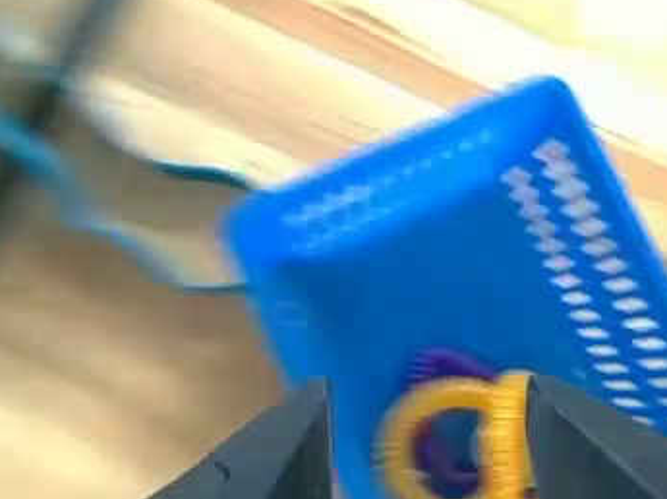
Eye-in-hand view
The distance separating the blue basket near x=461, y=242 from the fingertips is 133mm.
